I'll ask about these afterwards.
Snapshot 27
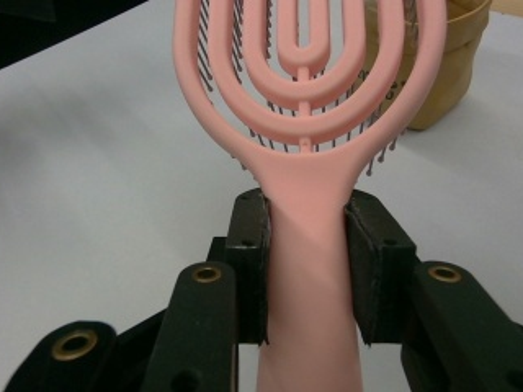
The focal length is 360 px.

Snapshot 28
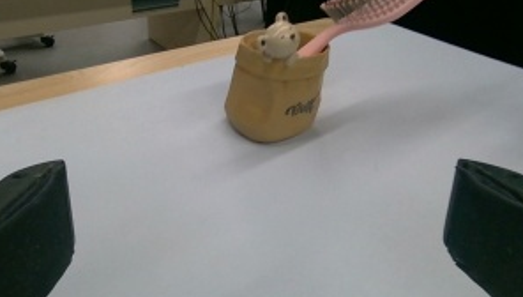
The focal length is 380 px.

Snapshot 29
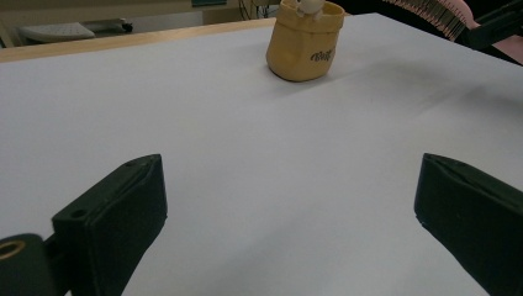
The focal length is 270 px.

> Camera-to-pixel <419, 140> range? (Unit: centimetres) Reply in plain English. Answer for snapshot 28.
The camera sees pixel <419, 140> at a depth of 37.3 cm.
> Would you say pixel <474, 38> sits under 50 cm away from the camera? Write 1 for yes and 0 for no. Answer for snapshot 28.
0
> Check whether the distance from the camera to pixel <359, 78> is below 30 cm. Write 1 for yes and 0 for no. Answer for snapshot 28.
0
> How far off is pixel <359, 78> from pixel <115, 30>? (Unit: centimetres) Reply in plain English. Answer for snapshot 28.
Going straight from pixel <115, 30> to pixel <359, 78> covers 204.8 cm.
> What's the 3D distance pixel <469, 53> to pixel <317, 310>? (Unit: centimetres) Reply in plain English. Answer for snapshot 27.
The segment joining pixel <469, 53> and pixel <317, 310> has a length of 20.5 cm.
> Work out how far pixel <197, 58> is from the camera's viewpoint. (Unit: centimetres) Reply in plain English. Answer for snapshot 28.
From where the picture was taken, pixel <197, 58> is about 51.6 cm away.
